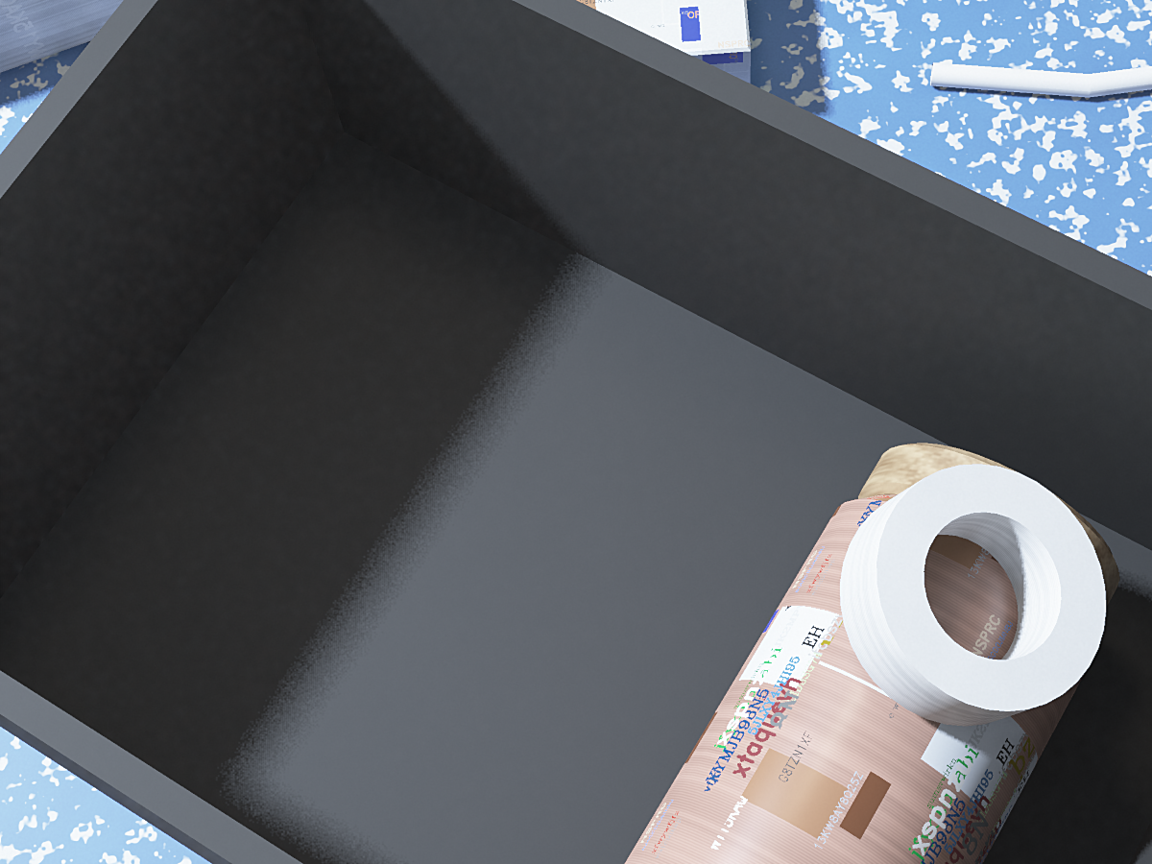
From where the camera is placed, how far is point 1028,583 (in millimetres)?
432

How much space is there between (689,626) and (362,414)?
108 millimetres

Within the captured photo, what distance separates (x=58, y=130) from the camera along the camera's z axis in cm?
44.6

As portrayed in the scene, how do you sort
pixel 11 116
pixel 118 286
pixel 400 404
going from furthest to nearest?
pixel 11 116 > pixel 400 404 > pixel 118 286

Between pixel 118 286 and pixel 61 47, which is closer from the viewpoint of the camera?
pixel 118 286

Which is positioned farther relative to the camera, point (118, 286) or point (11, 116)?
point (11, 116)

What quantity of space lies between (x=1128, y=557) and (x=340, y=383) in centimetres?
21.6

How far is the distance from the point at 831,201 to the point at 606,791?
6.29 inches

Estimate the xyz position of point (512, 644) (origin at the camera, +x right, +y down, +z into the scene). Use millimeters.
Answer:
(-17, 55, 513)

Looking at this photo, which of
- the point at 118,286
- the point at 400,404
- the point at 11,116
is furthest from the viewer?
the point at 11,116

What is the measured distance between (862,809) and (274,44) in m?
0.25

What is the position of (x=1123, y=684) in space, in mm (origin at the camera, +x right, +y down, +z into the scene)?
(138, 64, 498)

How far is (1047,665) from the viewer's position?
41.3 cm

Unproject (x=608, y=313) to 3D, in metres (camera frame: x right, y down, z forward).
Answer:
(0.009, -0.033, 0.547)

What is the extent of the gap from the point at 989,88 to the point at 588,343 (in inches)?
5.47

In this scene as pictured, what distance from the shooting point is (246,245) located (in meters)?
0.56

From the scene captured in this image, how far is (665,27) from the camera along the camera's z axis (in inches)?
21.65

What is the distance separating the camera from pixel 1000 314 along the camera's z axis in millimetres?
447

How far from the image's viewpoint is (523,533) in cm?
52.4

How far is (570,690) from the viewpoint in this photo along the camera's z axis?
1.664ft

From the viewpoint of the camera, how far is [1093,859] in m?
0.48

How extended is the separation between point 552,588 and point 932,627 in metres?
0.14
